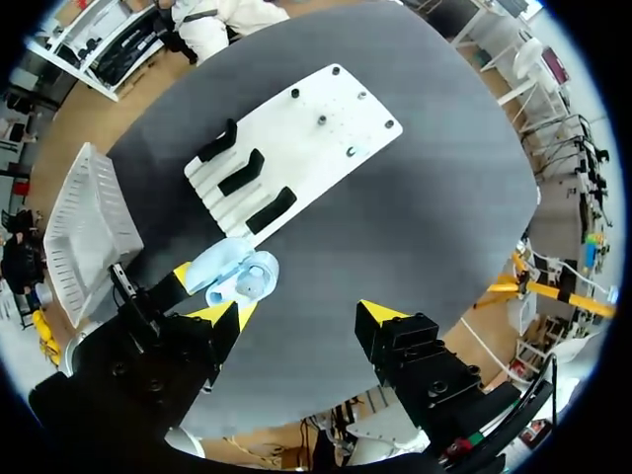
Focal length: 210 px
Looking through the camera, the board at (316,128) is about 265 mm away.
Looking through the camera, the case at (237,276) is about 113 mm away.
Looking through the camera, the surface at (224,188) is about 243 mm away.
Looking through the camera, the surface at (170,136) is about 270 mm away.
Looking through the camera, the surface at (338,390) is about 288 mm away.
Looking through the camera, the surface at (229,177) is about 245 mm away.
